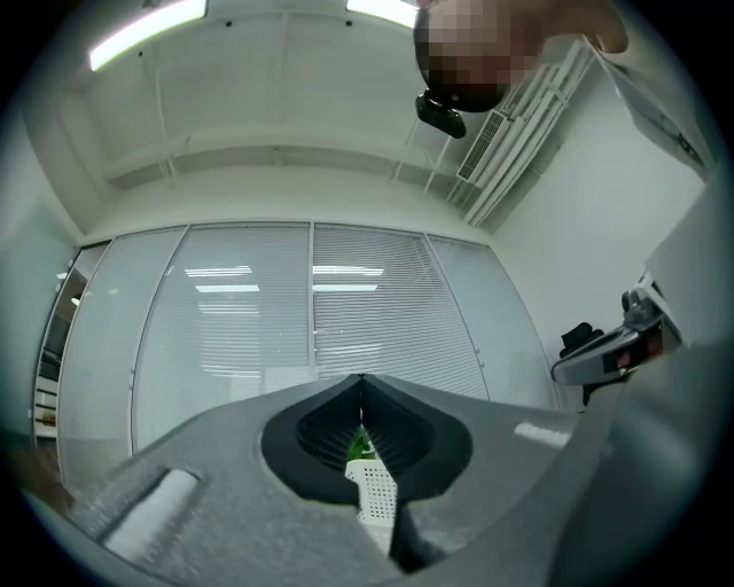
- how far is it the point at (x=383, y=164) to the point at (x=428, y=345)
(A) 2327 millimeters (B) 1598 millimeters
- (A)
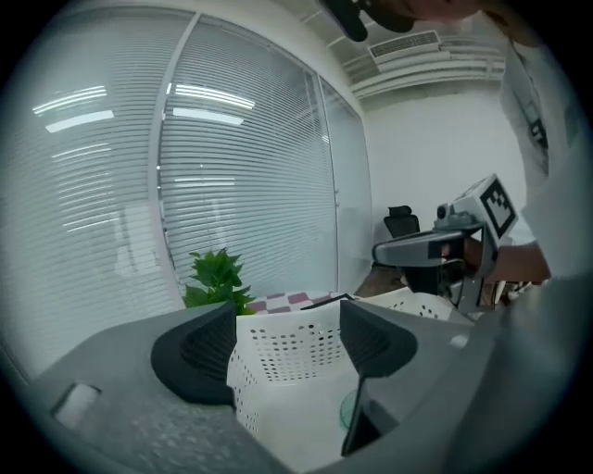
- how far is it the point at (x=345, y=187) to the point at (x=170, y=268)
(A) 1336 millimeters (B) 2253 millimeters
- (A)
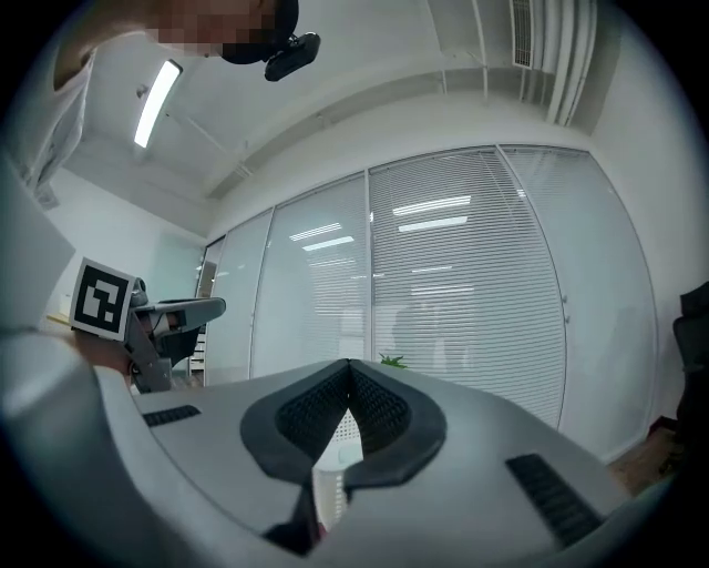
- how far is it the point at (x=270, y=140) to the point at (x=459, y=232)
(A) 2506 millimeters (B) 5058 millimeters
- (A)
